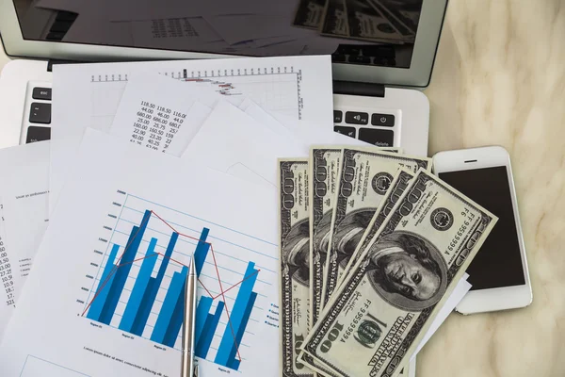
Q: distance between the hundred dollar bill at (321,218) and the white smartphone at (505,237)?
5.5 inches
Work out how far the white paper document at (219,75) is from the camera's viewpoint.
25.7 inches
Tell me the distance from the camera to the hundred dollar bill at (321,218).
25.2 inches
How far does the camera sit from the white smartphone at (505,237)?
25.4 inches
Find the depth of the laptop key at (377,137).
25.7 inches
